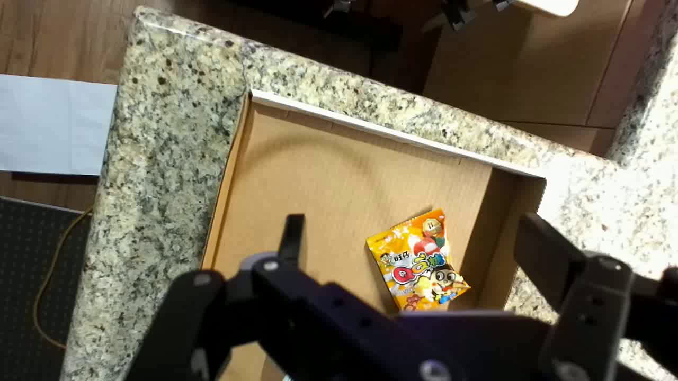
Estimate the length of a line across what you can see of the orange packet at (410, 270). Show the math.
Real size ≈ 8.0 cm
Edges: (385, 282), (450, 253)
Size in pixels = √((450 - 385)² + (282 - 253)²) = 71 px
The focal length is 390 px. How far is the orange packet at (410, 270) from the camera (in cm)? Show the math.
Depth = focal length · real size / size in pixels = 390 · 8.0 / 71 = 43.9 cm
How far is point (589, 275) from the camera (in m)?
0.112
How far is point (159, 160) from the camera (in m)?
0.369
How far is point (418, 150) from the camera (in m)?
0.416
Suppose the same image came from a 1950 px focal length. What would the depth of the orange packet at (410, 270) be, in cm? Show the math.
Depth = focal length · real size / size in pixels = 1950 · 8.0 / 71 = 219.7 cm
